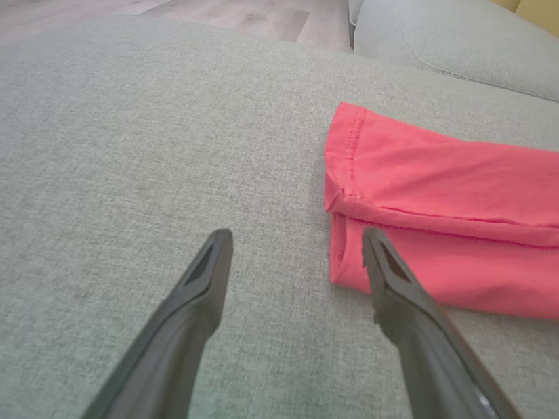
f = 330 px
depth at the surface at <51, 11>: 1387 millimetres
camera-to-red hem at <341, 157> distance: 175 millimetres
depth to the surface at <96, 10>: 1468 millimetres
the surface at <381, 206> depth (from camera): 152 millimetres
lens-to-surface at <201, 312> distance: 77 millimetres
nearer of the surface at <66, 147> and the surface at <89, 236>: The surface at <89, 236>
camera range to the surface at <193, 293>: 78 millimetres
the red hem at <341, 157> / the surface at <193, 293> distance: 120 millimetres
